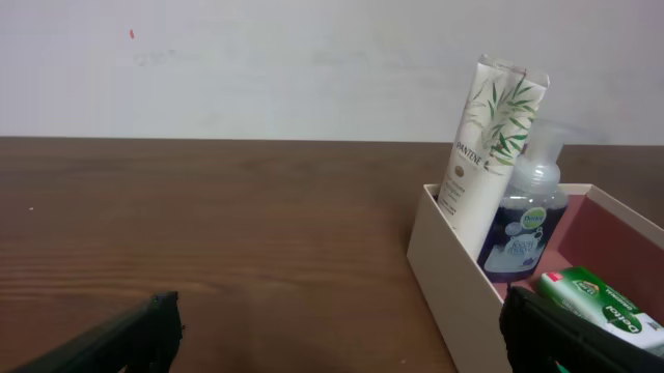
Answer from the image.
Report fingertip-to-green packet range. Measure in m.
That's about 0.308 meters.
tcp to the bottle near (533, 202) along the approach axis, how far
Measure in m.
Roughly 0.188 meters.
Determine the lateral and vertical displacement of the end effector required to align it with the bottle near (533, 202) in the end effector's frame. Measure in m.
Move 0.176 meters right and 0.070 meters down.
